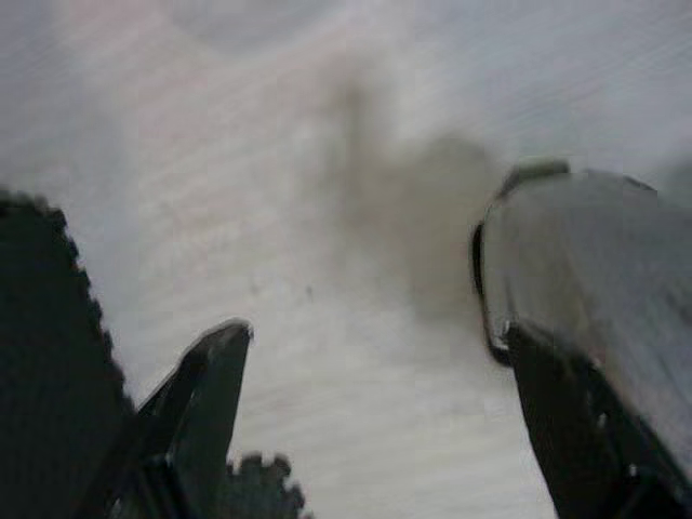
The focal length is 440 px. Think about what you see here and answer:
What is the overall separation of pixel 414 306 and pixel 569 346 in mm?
374

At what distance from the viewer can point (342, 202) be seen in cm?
45.7

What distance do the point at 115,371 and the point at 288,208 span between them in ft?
0.913

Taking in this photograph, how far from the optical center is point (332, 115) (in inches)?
17.44

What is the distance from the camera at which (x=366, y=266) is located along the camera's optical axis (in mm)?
463

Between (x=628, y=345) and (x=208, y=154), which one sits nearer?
(x=628, y=345)

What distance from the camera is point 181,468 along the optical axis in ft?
0.222

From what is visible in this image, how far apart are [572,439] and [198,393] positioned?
6.6 centimetres

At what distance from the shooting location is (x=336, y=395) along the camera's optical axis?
0.493 metres

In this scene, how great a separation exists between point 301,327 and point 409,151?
22.0 cm

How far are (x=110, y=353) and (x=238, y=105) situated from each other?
0.334 meters

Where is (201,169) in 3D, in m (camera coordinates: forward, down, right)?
(0.473, -0.096, -0.156)

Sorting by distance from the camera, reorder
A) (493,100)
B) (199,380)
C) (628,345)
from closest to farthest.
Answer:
(199,380) → (628,345) → (493,100)

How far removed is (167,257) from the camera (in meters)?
0.496

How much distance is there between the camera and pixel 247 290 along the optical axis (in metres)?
0.489

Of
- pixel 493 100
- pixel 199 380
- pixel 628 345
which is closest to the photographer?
pixel 199 380

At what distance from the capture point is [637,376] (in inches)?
4.18

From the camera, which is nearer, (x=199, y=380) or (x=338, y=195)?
(x=199, y=380)

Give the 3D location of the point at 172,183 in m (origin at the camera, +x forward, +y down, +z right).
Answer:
(0.480, -0.082, -0.191)

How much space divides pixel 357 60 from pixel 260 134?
12.3 cm

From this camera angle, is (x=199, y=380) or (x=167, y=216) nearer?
(x=199, y=380)

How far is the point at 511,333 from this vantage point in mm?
107

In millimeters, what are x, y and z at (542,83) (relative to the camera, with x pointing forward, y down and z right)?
(398, -159, 179)
